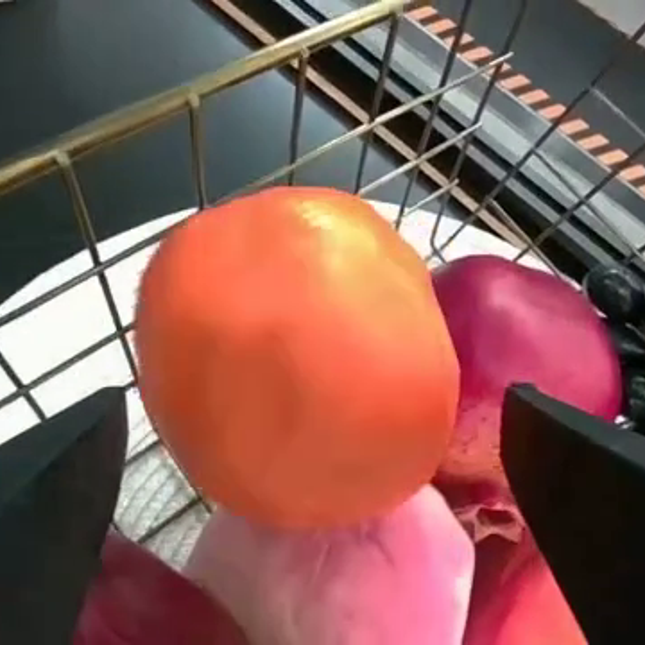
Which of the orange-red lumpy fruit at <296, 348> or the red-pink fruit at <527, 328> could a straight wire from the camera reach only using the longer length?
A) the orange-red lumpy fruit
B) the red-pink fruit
B
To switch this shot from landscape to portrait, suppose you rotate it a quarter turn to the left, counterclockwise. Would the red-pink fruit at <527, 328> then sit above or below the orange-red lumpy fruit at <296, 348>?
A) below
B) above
B
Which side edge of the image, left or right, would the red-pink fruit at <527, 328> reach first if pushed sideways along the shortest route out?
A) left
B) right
B
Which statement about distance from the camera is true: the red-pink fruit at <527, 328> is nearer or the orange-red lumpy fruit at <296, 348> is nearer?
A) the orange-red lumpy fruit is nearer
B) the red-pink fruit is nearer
A
